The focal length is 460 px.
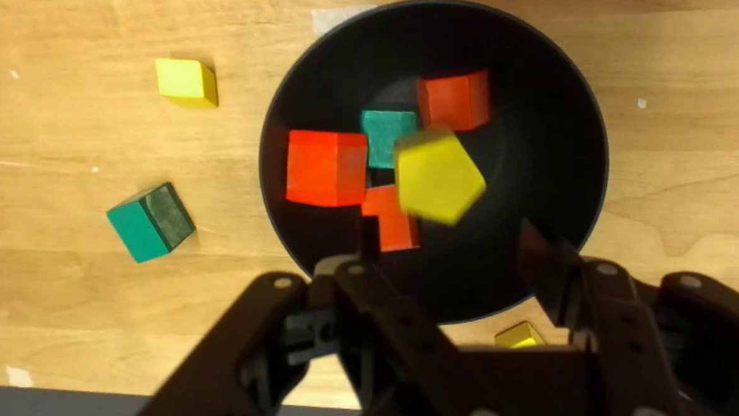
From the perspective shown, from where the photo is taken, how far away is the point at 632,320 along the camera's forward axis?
0.310 ft

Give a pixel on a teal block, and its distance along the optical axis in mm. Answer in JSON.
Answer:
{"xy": [388, 137], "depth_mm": 258}

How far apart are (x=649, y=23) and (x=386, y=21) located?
0.145m

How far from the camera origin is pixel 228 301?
14.12 inches

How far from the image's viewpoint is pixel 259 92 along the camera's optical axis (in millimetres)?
289

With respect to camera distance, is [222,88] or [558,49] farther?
[222,88]

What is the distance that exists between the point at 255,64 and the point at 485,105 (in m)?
0.141

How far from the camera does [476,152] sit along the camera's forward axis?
28.1 cm

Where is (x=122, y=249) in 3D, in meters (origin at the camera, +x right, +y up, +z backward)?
(-0.188, -0.032, -0.352)

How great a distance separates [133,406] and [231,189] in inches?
9.97

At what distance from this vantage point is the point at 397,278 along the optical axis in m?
0.285

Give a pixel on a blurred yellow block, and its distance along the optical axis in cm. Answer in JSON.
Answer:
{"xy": [441, 177], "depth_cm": 22.1}

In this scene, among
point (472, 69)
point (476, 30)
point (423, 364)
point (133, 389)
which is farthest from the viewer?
point (133, 389)

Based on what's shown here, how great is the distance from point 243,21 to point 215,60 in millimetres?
30

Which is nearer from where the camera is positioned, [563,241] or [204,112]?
[563,241]

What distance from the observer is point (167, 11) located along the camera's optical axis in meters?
0.277

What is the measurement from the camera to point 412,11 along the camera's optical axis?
7.96 inches

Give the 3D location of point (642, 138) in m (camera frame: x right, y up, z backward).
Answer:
(0.159, 0.041, -0.266)

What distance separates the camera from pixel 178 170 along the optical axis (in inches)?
12.55
